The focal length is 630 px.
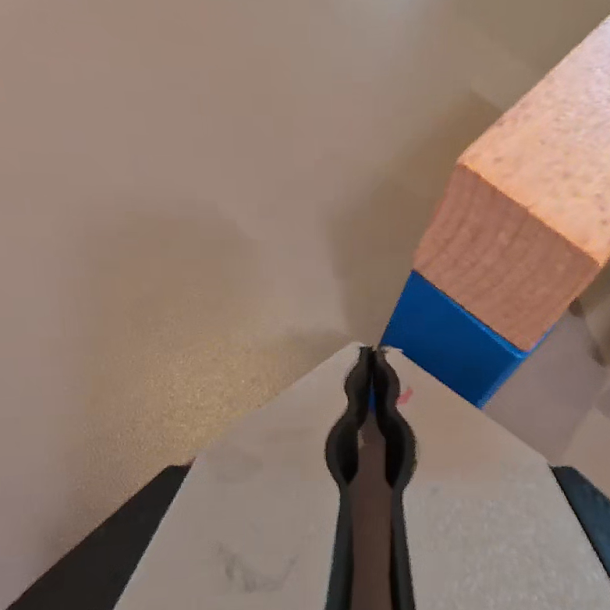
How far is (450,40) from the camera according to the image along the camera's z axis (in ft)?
0.90

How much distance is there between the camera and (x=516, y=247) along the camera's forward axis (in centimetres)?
10.6

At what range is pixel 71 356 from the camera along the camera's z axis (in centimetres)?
17.5

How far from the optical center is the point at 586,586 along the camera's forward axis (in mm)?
68

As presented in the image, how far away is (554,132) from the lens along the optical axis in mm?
111
